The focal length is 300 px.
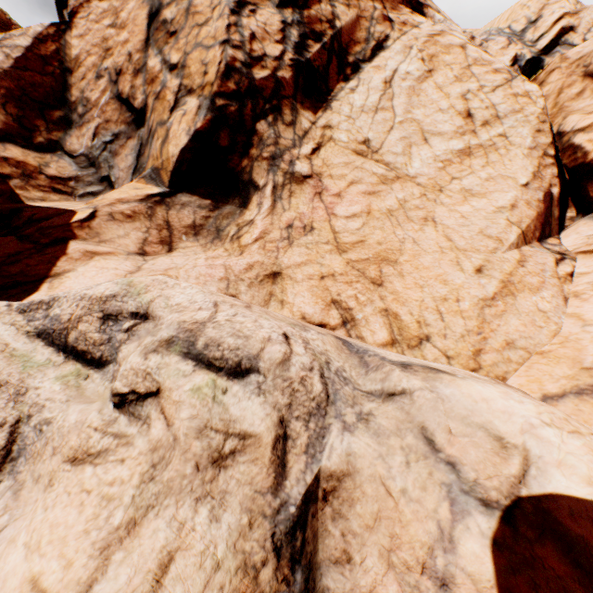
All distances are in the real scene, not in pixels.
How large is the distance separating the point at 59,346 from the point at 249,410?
3931 millimetres

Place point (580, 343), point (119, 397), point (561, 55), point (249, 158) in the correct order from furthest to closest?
point (561, 55) > point (249, 158) > point (580, 343) > point (119, 397)

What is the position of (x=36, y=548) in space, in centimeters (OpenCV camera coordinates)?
(-226, 219, 258)

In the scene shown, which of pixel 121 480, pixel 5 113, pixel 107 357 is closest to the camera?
pixel 121 480

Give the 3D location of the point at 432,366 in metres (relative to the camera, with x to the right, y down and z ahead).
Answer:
(1.65, 0.85, 3.61)

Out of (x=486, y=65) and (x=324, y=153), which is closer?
(x=324, y=153)

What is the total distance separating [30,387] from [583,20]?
26.9 metres

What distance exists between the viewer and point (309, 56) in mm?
12211

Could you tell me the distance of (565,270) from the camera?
9297 millimetres

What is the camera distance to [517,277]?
8.61 m

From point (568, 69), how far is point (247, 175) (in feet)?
50.8

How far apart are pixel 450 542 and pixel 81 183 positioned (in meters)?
17.3

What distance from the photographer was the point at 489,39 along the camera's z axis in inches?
664

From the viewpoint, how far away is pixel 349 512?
2811 millimetres

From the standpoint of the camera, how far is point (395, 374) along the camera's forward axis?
3.44 m

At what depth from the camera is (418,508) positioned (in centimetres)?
234

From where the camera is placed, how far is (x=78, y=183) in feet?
44.5

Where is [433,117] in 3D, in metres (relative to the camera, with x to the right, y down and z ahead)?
(5.79, -7.59, 12.55)

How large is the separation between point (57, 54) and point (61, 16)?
3253 millimetres

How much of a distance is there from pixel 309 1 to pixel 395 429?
56.3 feet

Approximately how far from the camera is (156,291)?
5129 mm

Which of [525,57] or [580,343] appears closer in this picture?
[580,343]

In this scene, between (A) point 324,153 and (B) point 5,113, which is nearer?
(A) point 324,153
